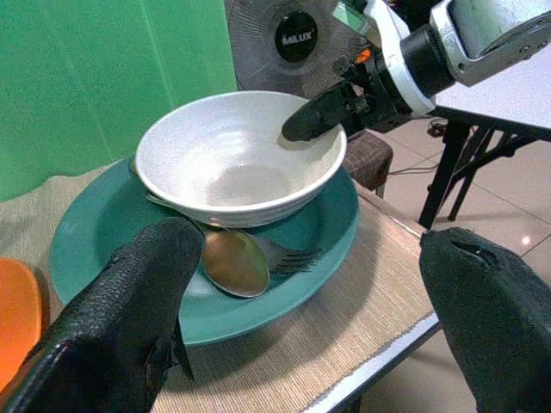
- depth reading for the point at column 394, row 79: 0.23 meters
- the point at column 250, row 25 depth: 0.65 meters
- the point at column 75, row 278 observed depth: 0.23 meters
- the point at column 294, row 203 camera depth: 0.23 meters
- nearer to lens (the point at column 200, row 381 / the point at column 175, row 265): the point at column 175, row 265
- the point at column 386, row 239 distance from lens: 0.27 meters
